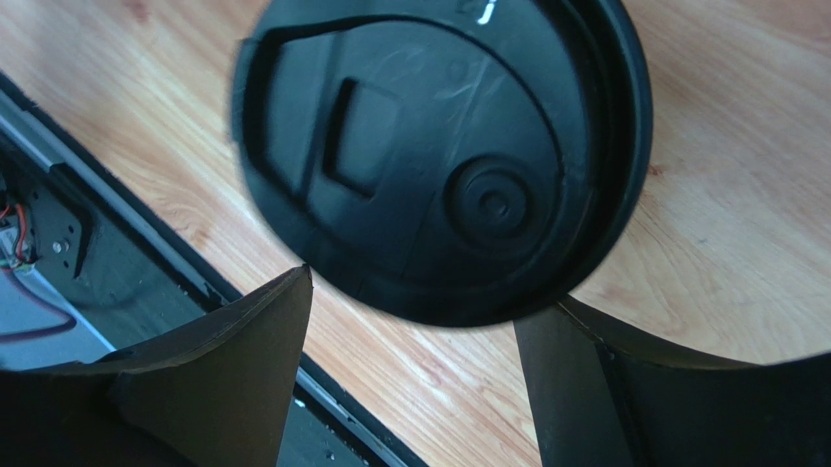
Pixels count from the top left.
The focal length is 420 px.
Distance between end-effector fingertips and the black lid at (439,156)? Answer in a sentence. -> The black lid at (439,156) sits 7.8 centimetres from the gripper's fingertips.
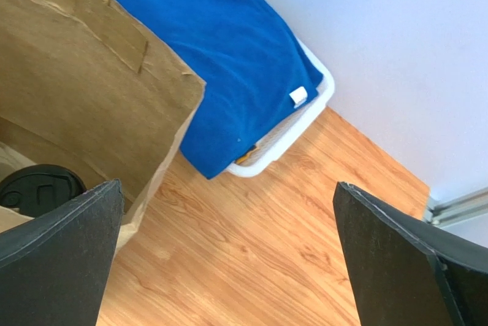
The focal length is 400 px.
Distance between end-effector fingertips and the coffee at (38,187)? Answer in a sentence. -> The coffee at (38,187) sits 37.1 centimetres from the gripper's fingertips.
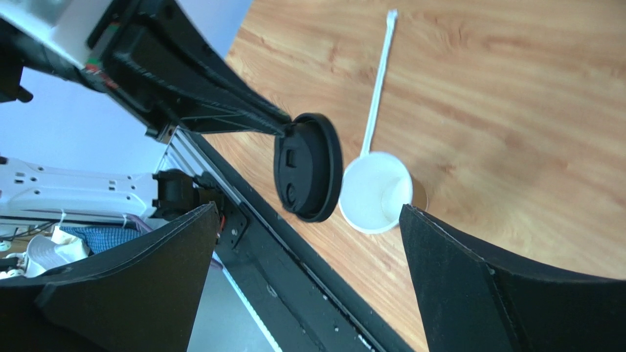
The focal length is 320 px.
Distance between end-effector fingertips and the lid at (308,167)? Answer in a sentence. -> The lid at (308,167) sits 9.1 centimetres from the gripper's fingertips.
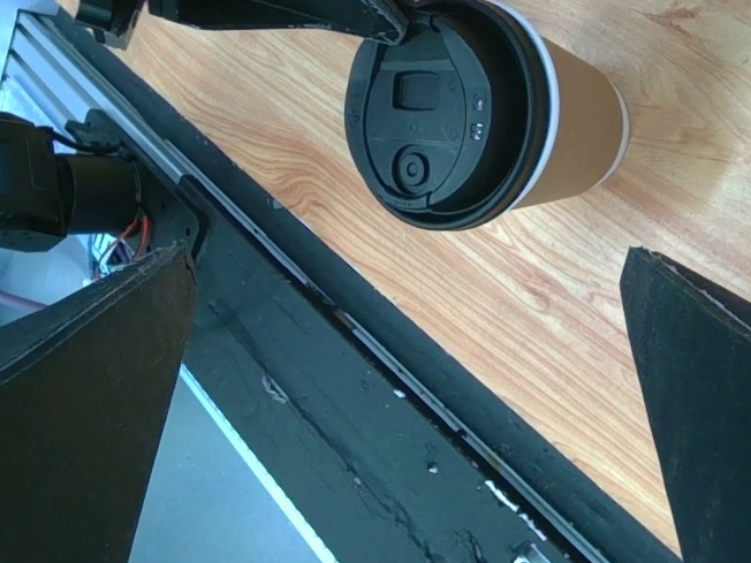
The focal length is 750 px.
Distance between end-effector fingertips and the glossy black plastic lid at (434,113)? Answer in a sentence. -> The glossy black plastic lid at (434,113) sits 12.5 centimetres from the gripper's fingertips.
